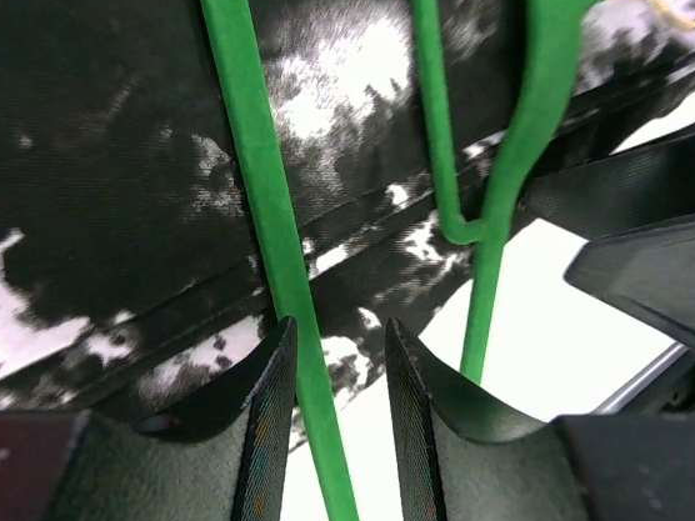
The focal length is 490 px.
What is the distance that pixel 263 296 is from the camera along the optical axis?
16.0cm

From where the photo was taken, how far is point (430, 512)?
6.7cm

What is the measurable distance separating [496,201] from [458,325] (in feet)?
0.180

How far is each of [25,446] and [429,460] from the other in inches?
1.99

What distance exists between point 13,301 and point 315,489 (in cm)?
14.7

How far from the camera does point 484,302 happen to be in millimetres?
199

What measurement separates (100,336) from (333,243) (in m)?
0.077

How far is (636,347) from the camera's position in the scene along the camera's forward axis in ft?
1.044

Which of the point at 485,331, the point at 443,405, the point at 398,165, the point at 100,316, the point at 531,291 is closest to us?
the point at 443,405

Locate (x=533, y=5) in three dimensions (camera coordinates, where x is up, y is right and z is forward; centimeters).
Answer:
(8.9, 6.5, 17.1)

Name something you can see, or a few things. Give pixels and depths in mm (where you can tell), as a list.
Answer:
- hanger [269,205]
- trousers [86,130]: 126 mm

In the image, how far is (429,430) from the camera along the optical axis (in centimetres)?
6.9

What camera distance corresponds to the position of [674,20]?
0.201m

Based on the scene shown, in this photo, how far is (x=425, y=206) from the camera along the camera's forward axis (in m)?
0.179

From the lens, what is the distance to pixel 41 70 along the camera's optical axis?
119 millimetres

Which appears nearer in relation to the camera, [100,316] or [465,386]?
[465,386]

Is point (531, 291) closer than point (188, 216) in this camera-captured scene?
No

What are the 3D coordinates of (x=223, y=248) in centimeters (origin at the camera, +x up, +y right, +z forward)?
(0.4, -3.8, 15.0)
